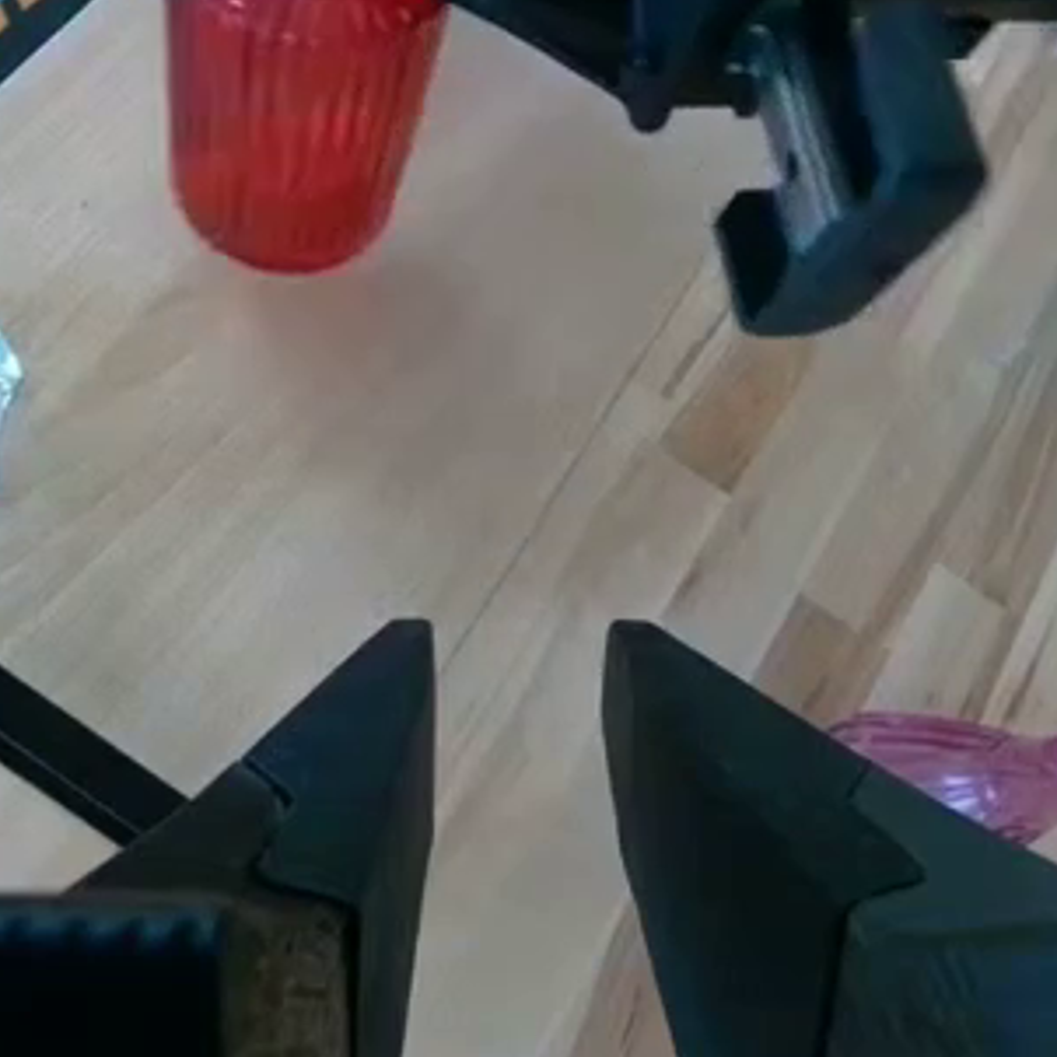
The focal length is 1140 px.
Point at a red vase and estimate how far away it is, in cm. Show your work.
Pixel: (302, 33)
Edge pixels: (169, 54), (435, 54)
Size in pixels = 435 - 169 = 266 px
Physical size ≈ 5.6 cm
Distance = focal length × physical size / size in pixels = 1140 × 5.6 / 266 = 24.0 cm
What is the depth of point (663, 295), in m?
0.335
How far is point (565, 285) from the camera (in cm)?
33.0
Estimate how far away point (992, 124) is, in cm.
58.3
